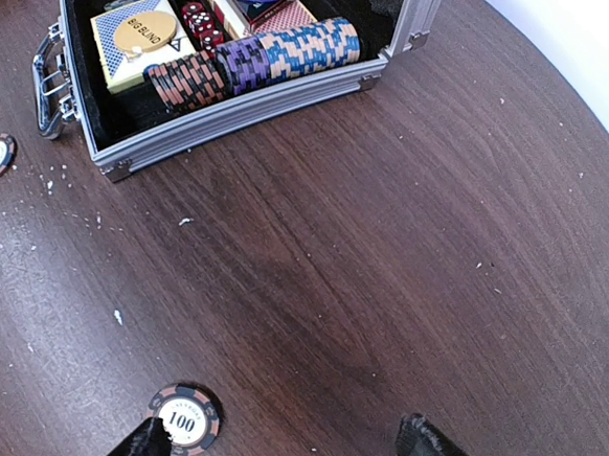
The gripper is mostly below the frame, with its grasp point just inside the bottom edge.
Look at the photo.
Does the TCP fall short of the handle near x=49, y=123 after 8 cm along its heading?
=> yes
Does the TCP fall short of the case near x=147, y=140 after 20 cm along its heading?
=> no
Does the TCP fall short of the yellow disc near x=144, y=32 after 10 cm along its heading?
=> yes
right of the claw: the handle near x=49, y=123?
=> no
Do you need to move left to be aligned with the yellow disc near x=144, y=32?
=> yes
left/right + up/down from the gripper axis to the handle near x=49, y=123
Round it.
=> left: 0.16 m and up: 0.09 m
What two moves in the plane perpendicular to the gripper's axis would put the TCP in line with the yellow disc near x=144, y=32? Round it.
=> left: 0.10 m and up: 0.14 m
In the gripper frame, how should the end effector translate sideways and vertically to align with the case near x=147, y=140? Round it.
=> left: 0.08 m and up: 0.07 m
